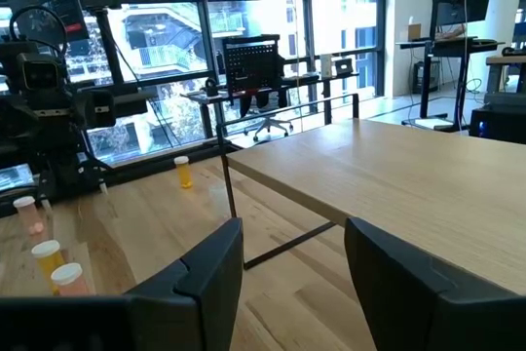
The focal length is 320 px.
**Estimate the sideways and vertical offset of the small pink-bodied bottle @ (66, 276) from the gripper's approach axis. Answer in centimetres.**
Left 20.8 centimetres / down 14.3 centimetres

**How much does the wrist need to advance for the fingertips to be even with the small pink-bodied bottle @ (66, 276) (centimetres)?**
15.3 centimetres

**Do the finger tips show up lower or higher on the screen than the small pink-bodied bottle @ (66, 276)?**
Higher

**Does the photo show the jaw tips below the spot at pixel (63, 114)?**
Yes

